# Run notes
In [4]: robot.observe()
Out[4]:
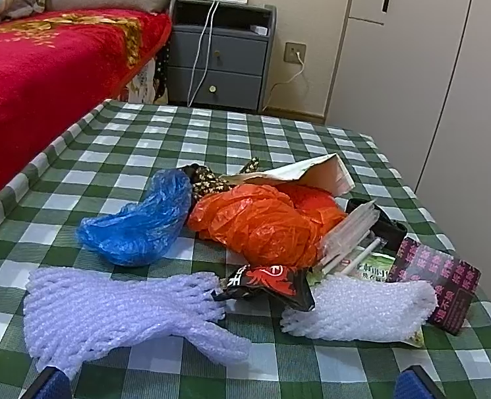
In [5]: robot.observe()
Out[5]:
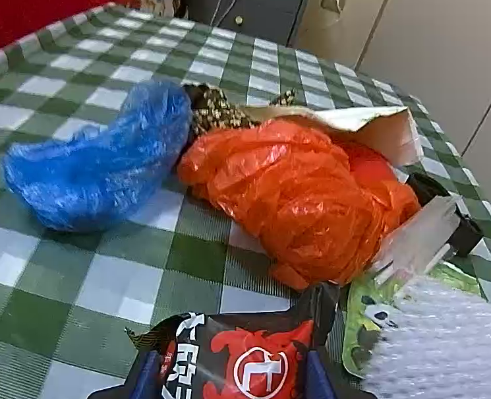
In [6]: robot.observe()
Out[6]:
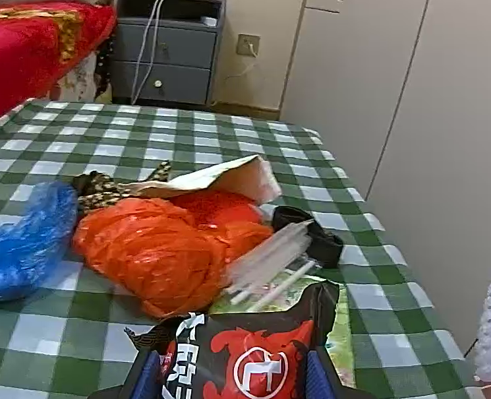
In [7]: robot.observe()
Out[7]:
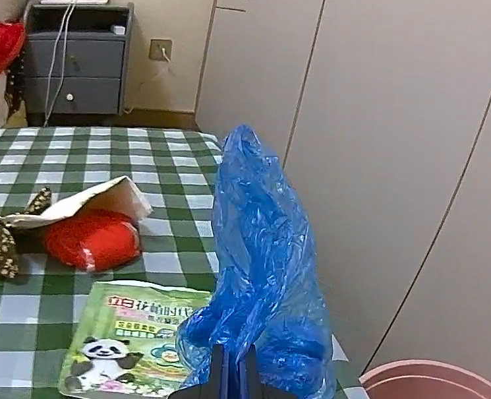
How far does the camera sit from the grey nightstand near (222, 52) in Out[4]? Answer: 127.2 cm.
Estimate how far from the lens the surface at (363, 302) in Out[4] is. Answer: 24.7 cm.
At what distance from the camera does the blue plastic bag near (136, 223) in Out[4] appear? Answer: 31.1 cm.
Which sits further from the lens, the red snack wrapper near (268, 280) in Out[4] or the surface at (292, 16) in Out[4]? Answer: The surface at (292, 16) in Out[4].
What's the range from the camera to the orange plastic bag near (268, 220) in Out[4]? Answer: 29.4 cm.
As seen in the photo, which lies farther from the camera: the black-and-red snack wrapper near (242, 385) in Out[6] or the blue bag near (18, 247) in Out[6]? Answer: The blue bag.
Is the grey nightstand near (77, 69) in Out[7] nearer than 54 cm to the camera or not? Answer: No.
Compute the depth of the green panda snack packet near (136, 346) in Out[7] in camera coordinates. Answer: 25.1 cm.
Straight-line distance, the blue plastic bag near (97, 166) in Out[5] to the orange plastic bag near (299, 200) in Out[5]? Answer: 9.5 cm.
